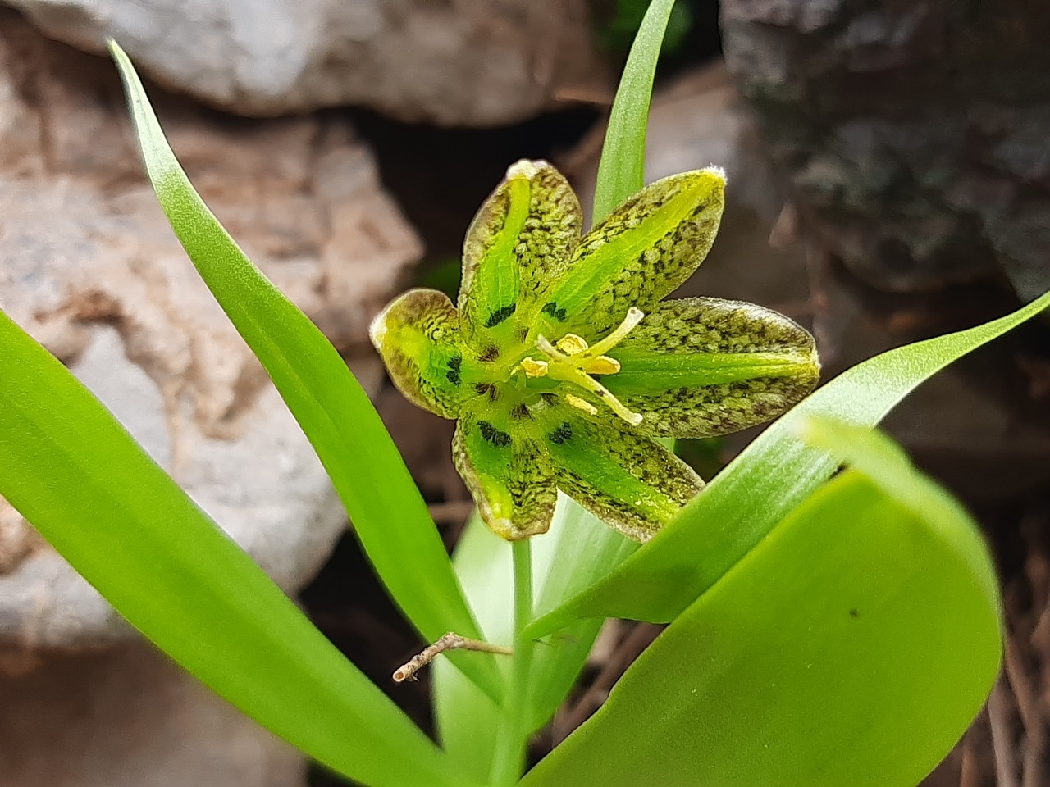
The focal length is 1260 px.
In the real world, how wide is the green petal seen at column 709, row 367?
1.4 cm
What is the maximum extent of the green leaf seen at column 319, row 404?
8.2 cm
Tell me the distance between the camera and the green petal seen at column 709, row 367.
13.1 cm
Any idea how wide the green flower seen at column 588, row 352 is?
4.4 cm
